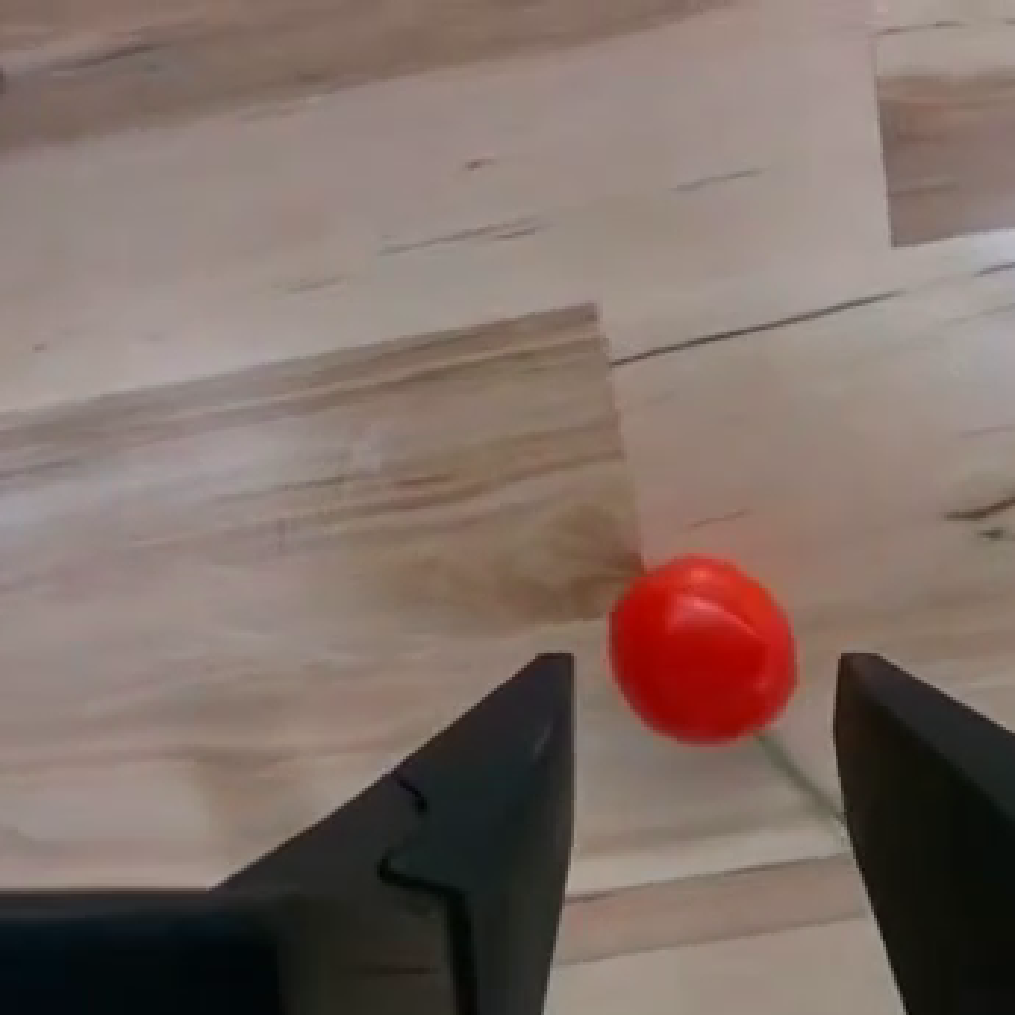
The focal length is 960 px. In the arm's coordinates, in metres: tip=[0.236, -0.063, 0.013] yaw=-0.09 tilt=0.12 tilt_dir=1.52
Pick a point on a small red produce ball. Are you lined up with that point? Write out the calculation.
Small red produce ball: at (704, 663)
Spot straight below the gripper: (714, 654)
Error right in the picture ≈ -0.002 m
Error up in the picture ≈ -0.001 m
Picture right, in the arm's axes = (cos(yaw), sin(yaw)) = (cos(-0.09), sin(-0.09)) = (0.996, -0.090)
Picture up, in the arm's axes = (-sin(yaw), cos(yaw)) = (0.090, 0.996)
Move = error right × picture right + error up × picture up = -0.002 × (0.996, -0.090) + (-0.001) × (0.090, 0.996) = (-0.002, -0.001) m
Target = tip + move = (0.236, -0.063) + (-0.002, -0.001) = (0.234, -0.064) m
Length of the move = √((-0.002)² + (-0.001)²) = 0.002 m
Lined up (within 0.02 m)? 0.002 < 0.02, so yes
